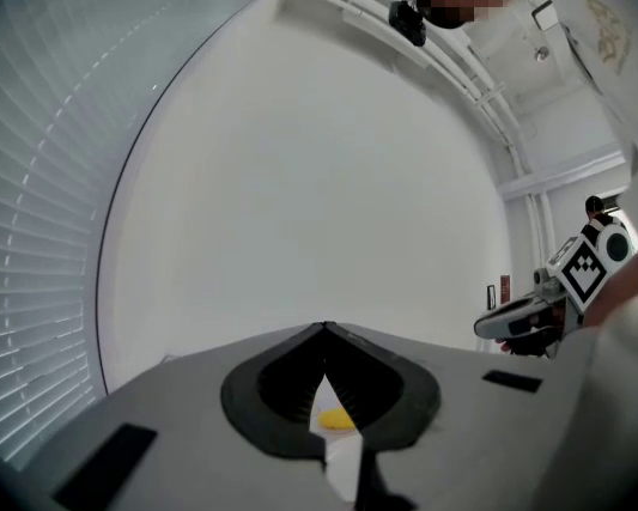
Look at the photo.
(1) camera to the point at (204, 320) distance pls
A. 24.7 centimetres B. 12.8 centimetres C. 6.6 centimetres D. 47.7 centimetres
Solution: D
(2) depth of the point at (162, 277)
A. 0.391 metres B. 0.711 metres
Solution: A
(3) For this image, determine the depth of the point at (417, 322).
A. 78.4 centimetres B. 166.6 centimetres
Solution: A
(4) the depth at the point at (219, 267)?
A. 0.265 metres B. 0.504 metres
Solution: B
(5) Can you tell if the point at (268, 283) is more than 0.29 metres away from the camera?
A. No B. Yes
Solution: B
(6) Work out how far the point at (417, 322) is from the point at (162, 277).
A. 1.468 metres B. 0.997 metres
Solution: B
